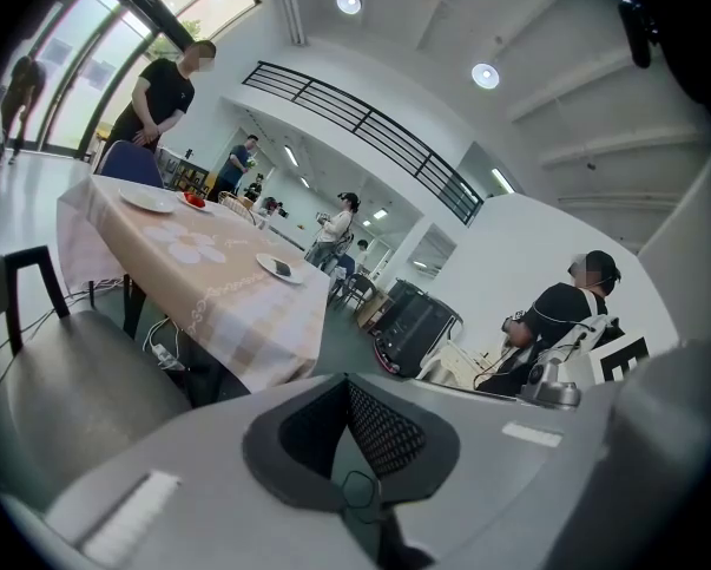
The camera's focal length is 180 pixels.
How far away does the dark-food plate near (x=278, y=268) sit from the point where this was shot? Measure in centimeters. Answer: approx. 44.9 centimeters
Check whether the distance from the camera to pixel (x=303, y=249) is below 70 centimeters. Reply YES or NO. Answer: NO
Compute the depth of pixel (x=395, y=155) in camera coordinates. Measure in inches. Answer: approx. 118.2 inches
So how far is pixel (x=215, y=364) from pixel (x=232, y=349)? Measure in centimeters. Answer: approx. 27.1 centimeters
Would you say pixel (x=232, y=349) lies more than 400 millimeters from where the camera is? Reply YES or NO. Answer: NO
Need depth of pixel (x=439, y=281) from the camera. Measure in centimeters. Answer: approx. 333.6 centimeters
